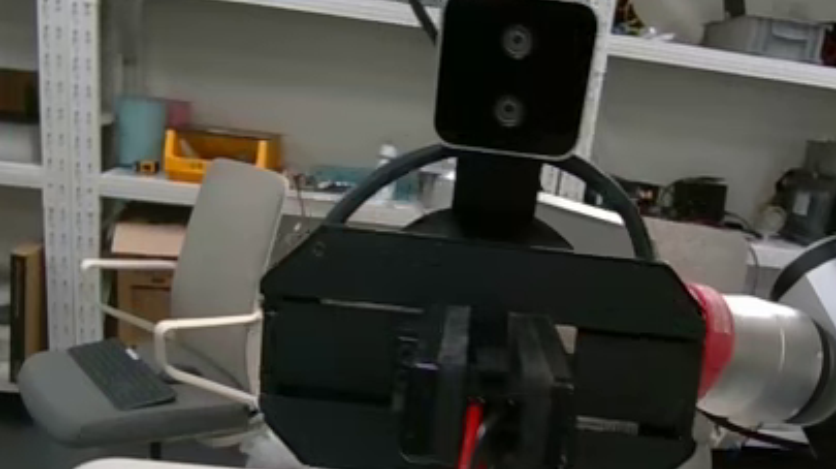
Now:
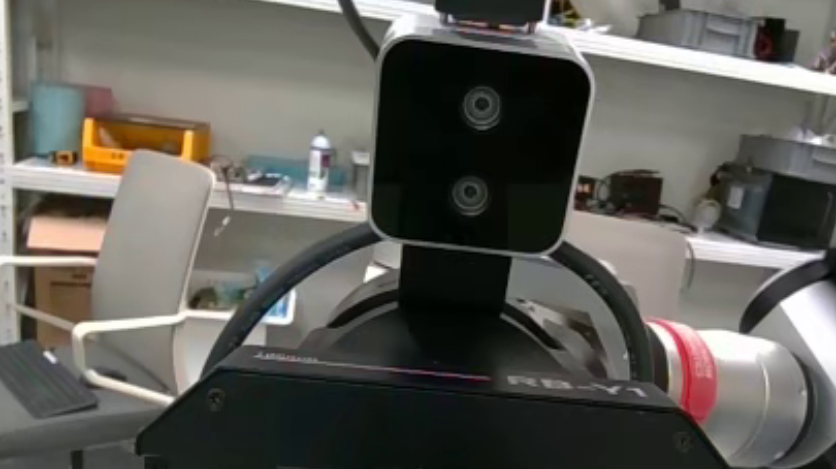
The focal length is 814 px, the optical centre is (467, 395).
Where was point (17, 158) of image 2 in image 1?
[104, 167]
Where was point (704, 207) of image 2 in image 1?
[770, 214]
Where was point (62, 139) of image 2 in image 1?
[145, 150]
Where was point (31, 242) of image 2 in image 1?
[116, 247]
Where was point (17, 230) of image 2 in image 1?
[102, 235]
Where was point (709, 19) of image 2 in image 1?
[774, 25]
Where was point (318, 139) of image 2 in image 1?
[386, 148]
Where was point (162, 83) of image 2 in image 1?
[238, 96]
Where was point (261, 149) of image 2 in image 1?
[331, 159]
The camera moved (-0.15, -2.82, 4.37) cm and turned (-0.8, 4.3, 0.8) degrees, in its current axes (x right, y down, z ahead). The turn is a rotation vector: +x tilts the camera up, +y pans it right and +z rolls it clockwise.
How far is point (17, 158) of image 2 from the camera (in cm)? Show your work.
In image 1: (104, 167)
Lens distortion: small
With the camera's turn undone = (104, 167) rotated by (0.8, -4.3, -0.8) degrees = (23, 152)
Disparity in x = 23 - 17 = 6 px, too small to triangulate
Depth by eye ≈ 235.3 cm
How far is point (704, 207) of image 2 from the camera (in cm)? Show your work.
In image 1: (770, 214)
Lens distortion: small
With the camera's turn undone = (770, 214) rotated by (0.8, -4.3, -0.8) degrees = (701, 203)
Disparity in y = 203 - 207 = -4 px, too small to triangulate
Depth by eye ≈ 297.8 cm
